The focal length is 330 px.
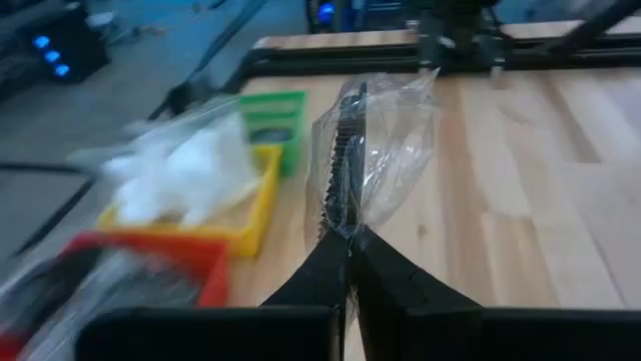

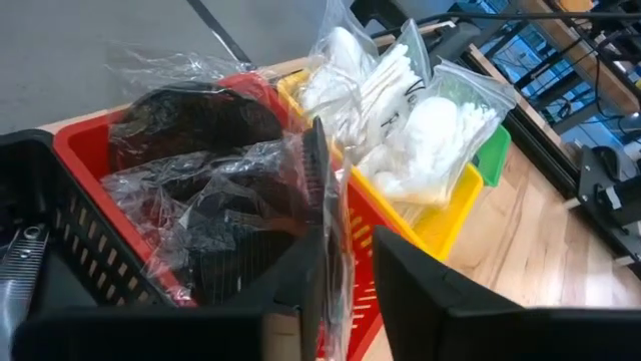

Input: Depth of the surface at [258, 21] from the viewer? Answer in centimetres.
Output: Close to 173.7 cm.
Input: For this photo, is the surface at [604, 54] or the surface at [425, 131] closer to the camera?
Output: The surface at [425, 131] is closer to the camera.
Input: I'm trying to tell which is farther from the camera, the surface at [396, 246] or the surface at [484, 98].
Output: I'd go with the surface at [484, 98].
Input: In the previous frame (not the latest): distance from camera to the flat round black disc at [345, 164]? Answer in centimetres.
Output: 10.7 cm or so.
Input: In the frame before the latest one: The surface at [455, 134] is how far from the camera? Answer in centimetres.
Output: Roughly 40.6 cm.
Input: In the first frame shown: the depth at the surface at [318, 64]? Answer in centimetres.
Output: I'd estimate 56.7 cm.
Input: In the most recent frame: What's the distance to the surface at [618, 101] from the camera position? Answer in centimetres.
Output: Roughly 132.9 cm from the viewpoint.
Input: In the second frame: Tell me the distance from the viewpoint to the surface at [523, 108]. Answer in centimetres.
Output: That's 58.4 cm.
